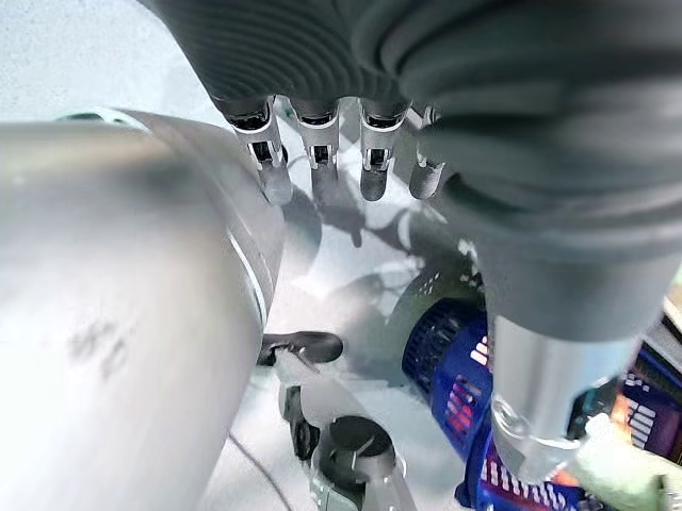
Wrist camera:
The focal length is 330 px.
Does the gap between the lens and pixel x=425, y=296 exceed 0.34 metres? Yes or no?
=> Yes.
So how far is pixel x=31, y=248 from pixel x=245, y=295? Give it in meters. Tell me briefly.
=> The 3D distance between pixel x=31, y=248 and pixel x=245, y=295 comes to 0.08 metres.
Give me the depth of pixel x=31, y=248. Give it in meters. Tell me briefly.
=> The picture puts pixel x=31, y=248 at a depth of 0.09 metres.
